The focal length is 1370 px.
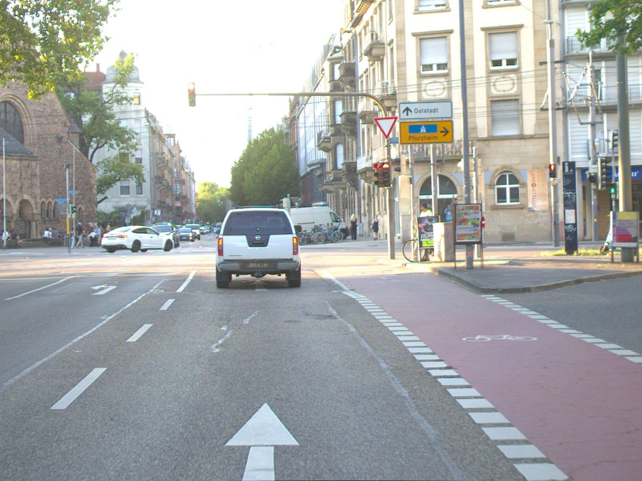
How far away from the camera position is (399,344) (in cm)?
1545

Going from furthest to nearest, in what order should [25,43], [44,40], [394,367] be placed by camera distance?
[44,40] → [25,43] → [394,367]

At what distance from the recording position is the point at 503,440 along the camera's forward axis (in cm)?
922

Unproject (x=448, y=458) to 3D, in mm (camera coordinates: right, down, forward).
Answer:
(789, 1338, 8490)

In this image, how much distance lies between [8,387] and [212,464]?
14.3 ft

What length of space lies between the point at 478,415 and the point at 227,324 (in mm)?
8831

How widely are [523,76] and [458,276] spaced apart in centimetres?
4617

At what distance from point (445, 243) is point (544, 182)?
113 feet

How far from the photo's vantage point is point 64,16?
139 feet

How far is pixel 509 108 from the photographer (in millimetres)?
74384

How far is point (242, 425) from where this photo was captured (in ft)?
32.3

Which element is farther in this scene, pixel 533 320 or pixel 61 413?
pixel 533 320

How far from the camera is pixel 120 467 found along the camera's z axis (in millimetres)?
8185

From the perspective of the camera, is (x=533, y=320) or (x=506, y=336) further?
(x=533, y=320)

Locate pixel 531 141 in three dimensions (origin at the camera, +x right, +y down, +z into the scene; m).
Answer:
(11.35, -5.28, 73.77)

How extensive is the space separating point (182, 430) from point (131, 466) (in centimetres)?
144

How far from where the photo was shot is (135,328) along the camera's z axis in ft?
59.9

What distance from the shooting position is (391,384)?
11.9 metres

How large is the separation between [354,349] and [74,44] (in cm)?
3049

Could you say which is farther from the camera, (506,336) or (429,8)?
(429,8)

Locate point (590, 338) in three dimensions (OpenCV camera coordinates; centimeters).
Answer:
(313, 113, 1593)

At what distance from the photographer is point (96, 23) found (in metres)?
43.4

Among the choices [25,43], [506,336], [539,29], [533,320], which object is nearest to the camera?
[506,336]
